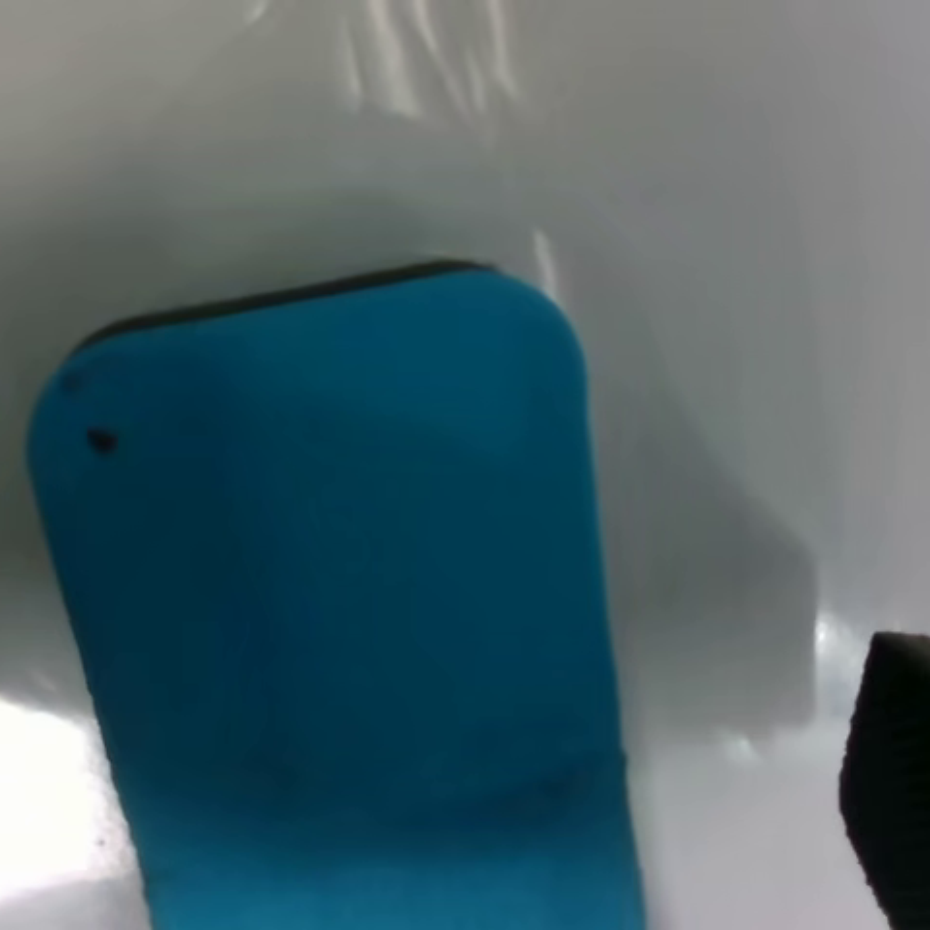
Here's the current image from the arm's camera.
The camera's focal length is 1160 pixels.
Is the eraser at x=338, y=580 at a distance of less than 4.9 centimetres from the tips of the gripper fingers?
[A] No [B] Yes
B
